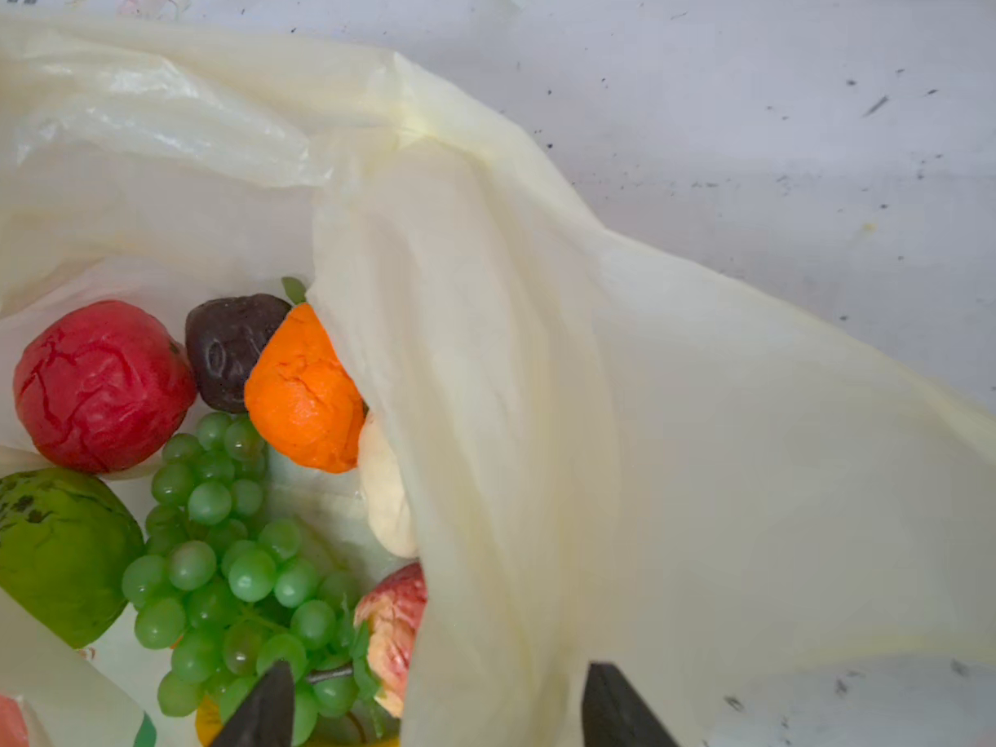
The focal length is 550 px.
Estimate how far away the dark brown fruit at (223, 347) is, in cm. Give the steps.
Real size ≈ 4.8 cm
Endpoints: (202, 395), (246, 296)
Size in pixels = sqrt((246 - 202)^2 + (395 - 296)^2) = 108 px
Depth = focal length * real size / size in pixels = 550 * 4.8 / 108 = 24.4 cm
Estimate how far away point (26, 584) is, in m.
0.21
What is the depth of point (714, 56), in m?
0.25
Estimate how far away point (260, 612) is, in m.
0.24
